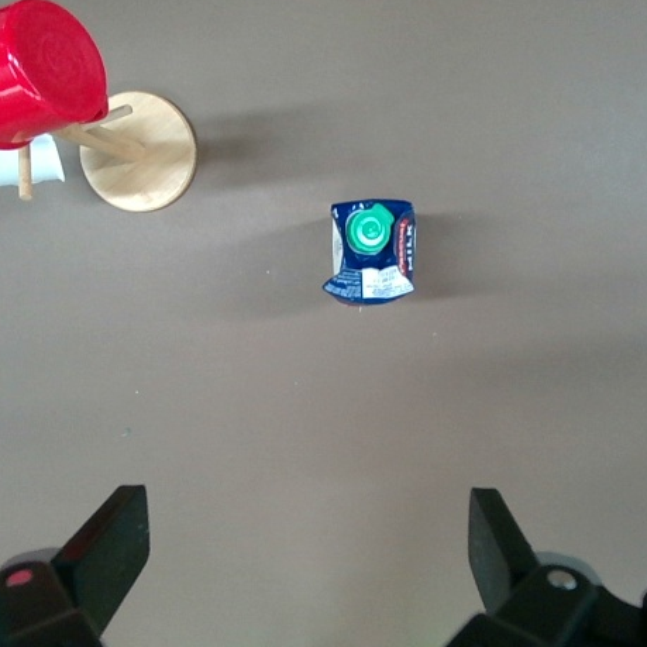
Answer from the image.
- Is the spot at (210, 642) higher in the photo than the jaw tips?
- no
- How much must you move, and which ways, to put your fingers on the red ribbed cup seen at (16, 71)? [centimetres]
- 16.0 centimeters left / 17.8 centimeters up / 13.4 centimeters forward
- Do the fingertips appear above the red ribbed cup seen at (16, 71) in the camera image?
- no
